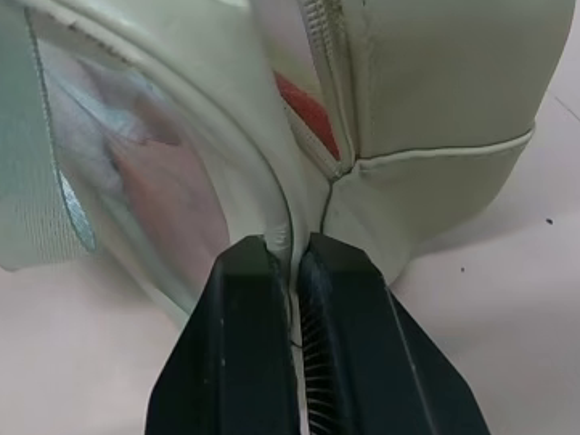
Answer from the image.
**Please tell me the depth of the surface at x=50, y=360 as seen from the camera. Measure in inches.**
Looks like 7.6 inches.

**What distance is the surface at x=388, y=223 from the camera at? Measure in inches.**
Roughly 5.6 inches.

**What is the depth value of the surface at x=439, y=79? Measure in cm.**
The surface at x=439, y=79 sits about 10.9 centimeters away.

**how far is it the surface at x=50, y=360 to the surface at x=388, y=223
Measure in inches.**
Roughly 4.6 inches.

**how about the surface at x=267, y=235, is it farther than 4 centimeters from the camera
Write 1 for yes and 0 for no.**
1

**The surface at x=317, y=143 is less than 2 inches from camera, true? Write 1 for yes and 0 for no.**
0

